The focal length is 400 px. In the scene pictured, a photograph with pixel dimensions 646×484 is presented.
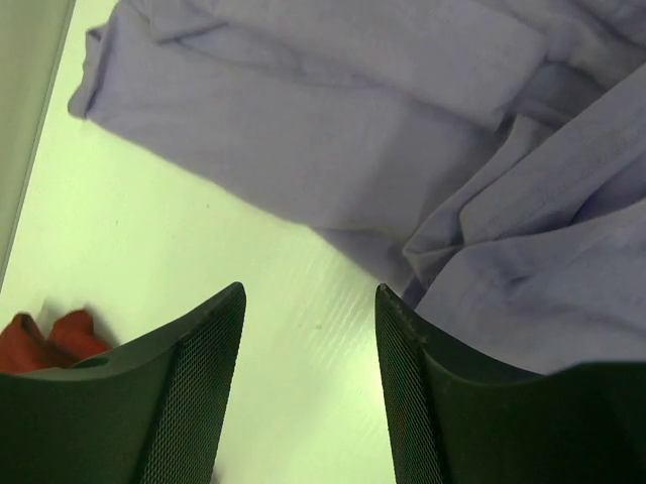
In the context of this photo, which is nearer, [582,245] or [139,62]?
[582,245]

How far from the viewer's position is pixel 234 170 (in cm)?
24.9

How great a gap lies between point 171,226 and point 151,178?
0.123ft

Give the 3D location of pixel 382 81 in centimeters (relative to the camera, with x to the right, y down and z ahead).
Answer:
(3.1, -8.7, 20.9)

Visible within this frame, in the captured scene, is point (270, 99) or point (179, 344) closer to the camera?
point (179, 344)

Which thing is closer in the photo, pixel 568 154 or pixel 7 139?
pixel 568 154

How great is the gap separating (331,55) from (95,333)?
10.89 inches

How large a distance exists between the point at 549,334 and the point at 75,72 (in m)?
0.368

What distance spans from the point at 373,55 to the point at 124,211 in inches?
8.24

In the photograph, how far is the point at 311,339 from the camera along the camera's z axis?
0.243 metres

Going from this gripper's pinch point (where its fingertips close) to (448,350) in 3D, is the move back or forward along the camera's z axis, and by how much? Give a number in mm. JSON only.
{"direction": "back", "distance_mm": 64}

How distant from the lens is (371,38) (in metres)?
0.207

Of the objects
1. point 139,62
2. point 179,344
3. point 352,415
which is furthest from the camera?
point 139,62

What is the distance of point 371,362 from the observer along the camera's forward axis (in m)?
0.229

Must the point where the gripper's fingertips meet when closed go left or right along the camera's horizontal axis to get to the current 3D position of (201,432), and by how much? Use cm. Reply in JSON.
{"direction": "left", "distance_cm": 2.4}

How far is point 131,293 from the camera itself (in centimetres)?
29.9

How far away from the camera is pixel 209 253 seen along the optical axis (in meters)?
0.268

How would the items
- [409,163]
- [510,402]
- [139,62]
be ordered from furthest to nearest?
[139,62], [409,163], [510,402]

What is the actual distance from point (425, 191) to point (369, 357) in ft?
0.327

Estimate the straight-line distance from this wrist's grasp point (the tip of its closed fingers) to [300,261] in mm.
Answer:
93

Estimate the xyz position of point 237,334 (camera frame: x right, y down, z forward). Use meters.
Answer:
(-0.030, 0.031, 0.138)

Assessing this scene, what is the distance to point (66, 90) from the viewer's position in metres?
0.309

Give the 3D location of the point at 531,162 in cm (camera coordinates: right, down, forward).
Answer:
(9.3, -3.7, 17.6)

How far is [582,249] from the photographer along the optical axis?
170 mm

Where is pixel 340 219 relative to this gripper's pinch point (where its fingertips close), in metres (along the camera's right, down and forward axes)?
(0.016, -0.032, 0.078)

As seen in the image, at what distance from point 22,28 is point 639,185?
40.3cm

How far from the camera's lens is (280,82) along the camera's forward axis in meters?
0.232
